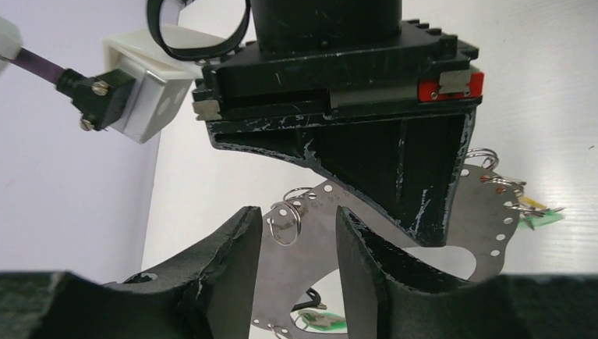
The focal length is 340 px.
Q: what is distance of the spot at (26,55) to the camera
Reply in plain English.
A: From the look of it, the spot at (26,55) is 125 mm from the camera.
Q: At what distance from the camera does the spot at (513,44) appear? Reply in plain English.
A: The camera's distance to the spot at (513,44) comes out to 292 mm.
Q: Distance of the spot at (78,189) relative to the spot at (257,123)? Reply in plain English.
A: The segment joining the spot at (257,123) and the spot at (78,189) has a length of 595 mm.
Q: Tell me if the spot at (7,233) is beyond 210 mm from the camera. Return a boolean.
A: true
